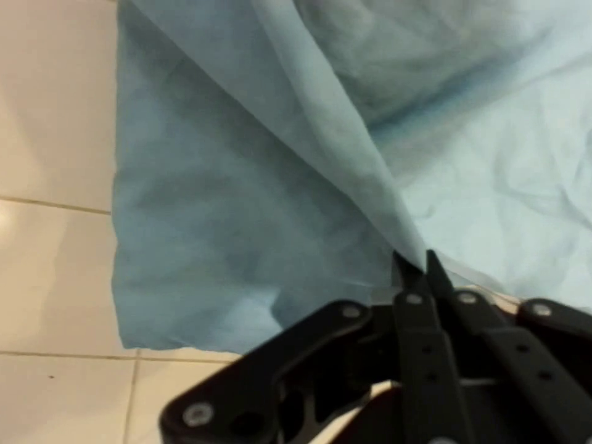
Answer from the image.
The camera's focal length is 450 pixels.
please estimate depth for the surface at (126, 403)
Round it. 34 centimetres
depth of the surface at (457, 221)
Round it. 28 centimetres
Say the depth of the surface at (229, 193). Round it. 22 centimetres
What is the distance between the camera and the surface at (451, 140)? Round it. 26 centimetres
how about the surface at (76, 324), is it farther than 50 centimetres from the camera No
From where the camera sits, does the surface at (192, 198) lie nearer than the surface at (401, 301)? No
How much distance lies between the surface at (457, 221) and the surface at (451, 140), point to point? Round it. 5 centimetres
